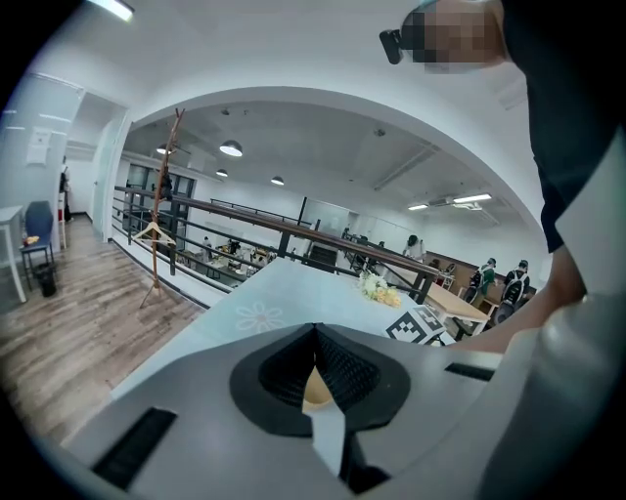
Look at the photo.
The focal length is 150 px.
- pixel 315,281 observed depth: 79.9 cm
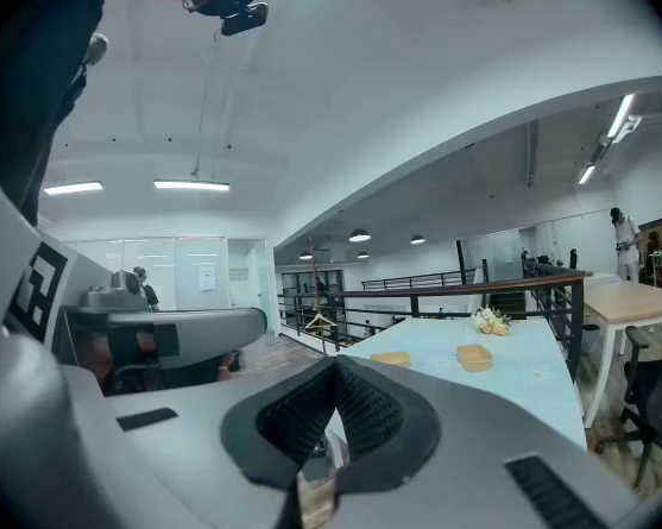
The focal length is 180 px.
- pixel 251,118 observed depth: 228.2 cm
